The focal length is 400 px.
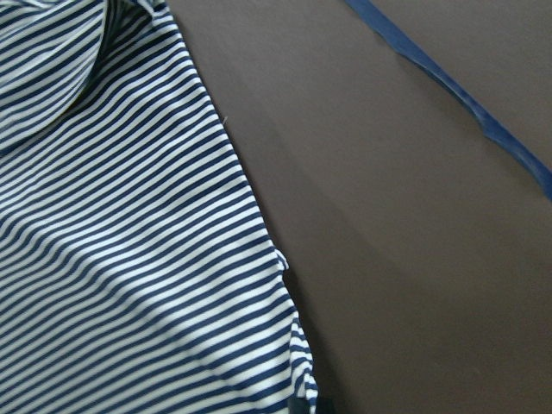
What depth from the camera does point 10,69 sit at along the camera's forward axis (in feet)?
0.836

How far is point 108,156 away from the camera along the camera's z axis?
242 millimetres

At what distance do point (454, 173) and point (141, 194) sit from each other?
0.572ft

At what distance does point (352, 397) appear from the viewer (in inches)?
8.16

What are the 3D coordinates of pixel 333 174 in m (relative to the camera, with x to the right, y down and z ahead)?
(0.031, -0.017, 0.218)

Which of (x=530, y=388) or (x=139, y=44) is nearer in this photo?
(x=530, y=388)

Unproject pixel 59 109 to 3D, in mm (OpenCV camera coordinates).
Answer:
(-135, -60, 248)

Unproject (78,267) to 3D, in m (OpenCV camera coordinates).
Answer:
(-0.115, 0.036, 0.232)

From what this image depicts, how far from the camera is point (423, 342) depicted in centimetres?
20.3

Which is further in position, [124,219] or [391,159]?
[124,219]

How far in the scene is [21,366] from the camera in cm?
23.6

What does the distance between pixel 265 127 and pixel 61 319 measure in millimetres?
163

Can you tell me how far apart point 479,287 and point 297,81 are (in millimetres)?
145

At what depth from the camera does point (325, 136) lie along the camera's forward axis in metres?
0.220

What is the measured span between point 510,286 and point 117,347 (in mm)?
211

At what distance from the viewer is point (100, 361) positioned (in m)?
0.227

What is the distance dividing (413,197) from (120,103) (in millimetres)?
178

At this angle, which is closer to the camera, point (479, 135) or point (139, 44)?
point (479, 135)

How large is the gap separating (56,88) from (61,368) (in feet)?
0.558

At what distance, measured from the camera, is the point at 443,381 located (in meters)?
0.200

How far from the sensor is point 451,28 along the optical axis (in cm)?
21.1
